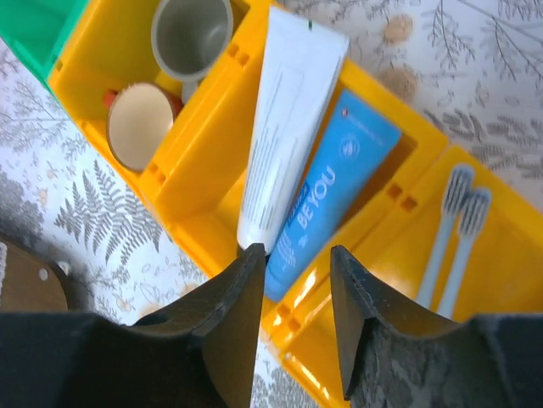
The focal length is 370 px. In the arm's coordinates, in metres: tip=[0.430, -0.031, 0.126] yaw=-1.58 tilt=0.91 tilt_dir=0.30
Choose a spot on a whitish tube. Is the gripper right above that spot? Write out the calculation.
Whitish tube: at (306, 48)
Going straight down, the gripper lands at: (361, 230)
Gap right in the picture ≈ -0.010 m
Gap up in the picture ≈ 0.099 m
Picture right, in the arm's axes = (cos(yaw), sin(yaw)) = (cos(-1.58), sin(-1.58)) = (-0.009, -1.000)
Picture up, in the arm's axes = (-sin(yaw), cos(yaw)) = (1.000, -0.009)
Move = gap right · picture right + gap up · picture up = -0.010 · (-0.009, -1.000) + 0.099 · (1.000, -0.009) = (0.099, 0.009) m
Goal = tip + move = (0.430, -0.031) + (0.099, 0.009) = (0.529, -0.022) m
Distance to move = √(0.099² + 0.009²) = 0.099 m
Lined up (within 0.02 m)? 0.099 ≥ 0.02, so no
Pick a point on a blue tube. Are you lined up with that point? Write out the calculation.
Blue tube: at (361, 136)
Going straight down, the gripper lands at: (361, 230)
Gap right in the picture ≈ 0.014 m
Gap up in the picture ≈ 0.056 m
Picture right, in the arm's axes = (cos(yaw), sin(yaw)) = (cos(-1.58), sin(-1.58)) = (-0.009, -1.000)
Picture up, in the arm's axes = (-sin(yaw), cos(yaw)) = (1.000, -0.009)
Move = gap right · picture right + gap up · picture up = 0.014 · (-0.009, -1.000) + 0.056 · (1.000, -0.009) = (0.056, -0.015) m
Goal = tip + move = (0.430, -0.031) + (0.056, -0.015) = (0.486, -0.046) m
Distance to move = √(0.056² + (-0.015)²) = 0.058 m
Lined up (within 0.02 m)? 0.058 ≥ 0.02, so no
